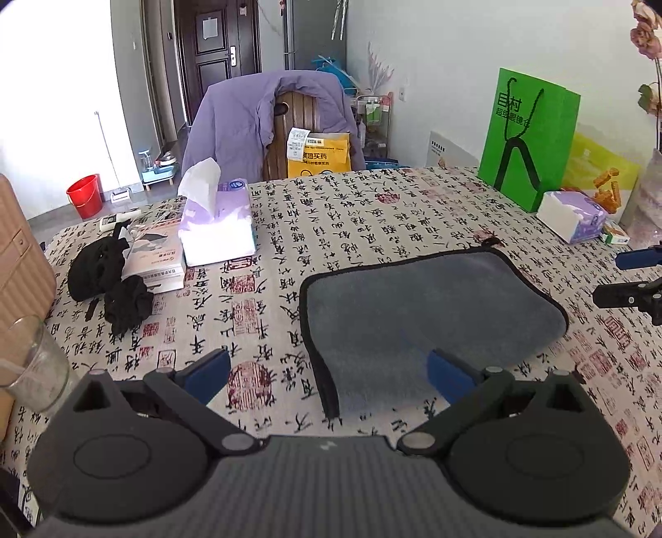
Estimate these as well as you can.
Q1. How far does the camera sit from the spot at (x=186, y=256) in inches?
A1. About 15.4 in from the camera.

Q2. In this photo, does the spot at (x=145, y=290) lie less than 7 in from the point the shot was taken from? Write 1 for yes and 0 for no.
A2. 0

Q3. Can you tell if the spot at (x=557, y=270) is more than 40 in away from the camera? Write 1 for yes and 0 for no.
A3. 0

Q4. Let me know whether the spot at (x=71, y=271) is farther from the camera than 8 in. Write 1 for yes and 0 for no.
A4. 1

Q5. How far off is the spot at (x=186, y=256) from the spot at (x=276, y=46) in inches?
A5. Roughly 174.3 in in a straight line.

